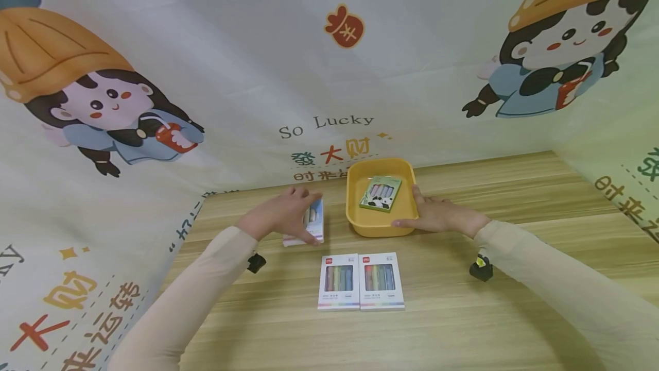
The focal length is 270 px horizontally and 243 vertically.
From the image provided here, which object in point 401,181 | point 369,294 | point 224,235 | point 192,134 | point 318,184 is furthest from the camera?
point 318,184

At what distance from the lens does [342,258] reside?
1.831 ft

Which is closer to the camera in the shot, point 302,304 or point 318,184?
point 302,304

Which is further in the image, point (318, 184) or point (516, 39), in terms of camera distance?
point (318, 184)

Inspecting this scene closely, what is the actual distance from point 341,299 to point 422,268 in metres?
0.169

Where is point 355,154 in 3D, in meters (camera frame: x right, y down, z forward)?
(0.048, -0.085, 0.692)

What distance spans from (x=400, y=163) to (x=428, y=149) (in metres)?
0.084

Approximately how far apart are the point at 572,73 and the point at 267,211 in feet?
1.997

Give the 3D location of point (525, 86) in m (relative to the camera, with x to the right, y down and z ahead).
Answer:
(0.354, -0.204, 0.500)

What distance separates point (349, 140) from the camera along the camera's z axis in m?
0.651

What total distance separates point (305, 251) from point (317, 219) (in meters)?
0.123

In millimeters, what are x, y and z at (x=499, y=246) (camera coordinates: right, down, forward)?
(235, 100, 385)

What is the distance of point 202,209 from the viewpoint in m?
0.779

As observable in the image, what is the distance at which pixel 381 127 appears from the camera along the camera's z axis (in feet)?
1.994

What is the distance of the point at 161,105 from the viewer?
0.542m

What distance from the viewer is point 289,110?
0.552 m

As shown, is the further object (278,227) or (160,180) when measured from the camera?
(160,180)

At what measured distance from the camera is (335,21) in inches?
15.48

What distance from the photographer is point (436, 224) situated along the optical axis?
479 millimetres

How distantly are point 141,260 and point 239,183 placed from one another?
1.010 feet

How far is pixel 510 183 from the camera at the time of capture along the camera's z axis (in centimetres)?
64.0

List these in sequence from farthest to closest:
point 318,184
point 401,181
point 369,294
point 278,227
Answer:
point 318,184 → point 401,181 → point 369,294 → point 278,227

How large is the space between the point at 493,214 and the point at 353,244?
1.022 ft
